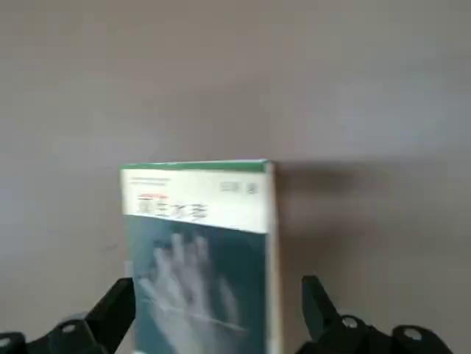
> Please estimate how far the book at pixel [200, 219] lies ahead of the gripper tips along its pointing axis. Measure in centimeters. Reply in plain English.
For the fingertips to be even with the book at pixel [200, 219], the arm must advance 11.5 centimeters.
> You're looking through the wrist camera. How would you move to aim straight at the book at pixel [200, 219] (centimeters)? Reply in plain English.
Relative to where the gripper currently aims, the book at pixel [200, 219] lies 2.6 centimeters to the left and 0.2 centimeters up.
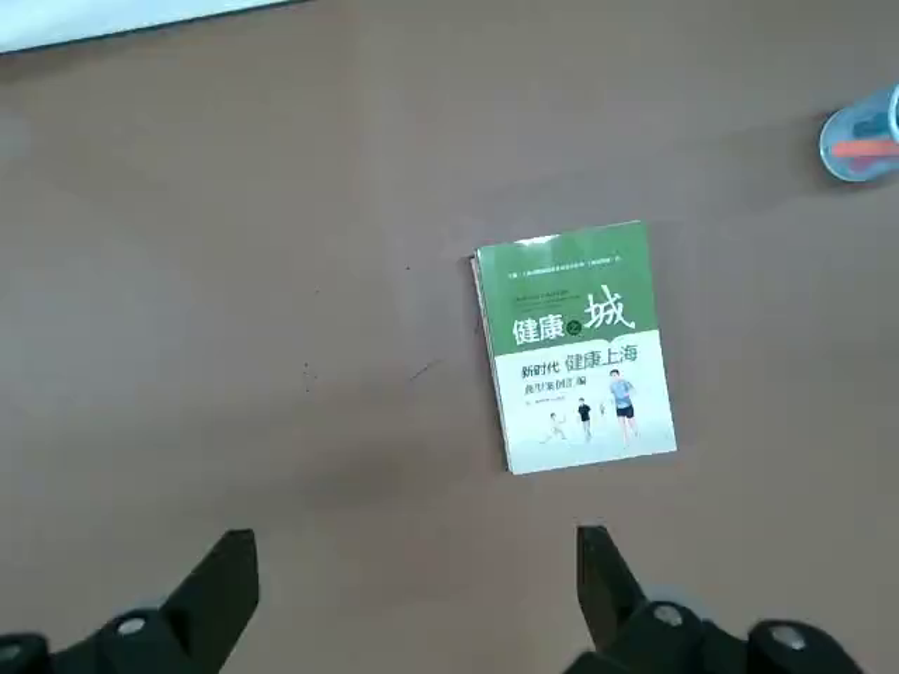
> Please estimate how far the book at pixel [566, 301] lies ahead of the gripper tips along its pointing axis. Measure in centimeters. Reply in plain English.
For the fingertips to be even with the book at pixel [566, 301], the arm must advance 41.0 centimeters.
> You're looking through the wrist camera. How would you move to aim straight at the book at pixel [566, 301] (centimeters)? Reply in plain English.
Relative to where the gripper currently aims, the book at pixel [566, 301] lies 12.5 centimeters to the right and 4.7 centimeters up.
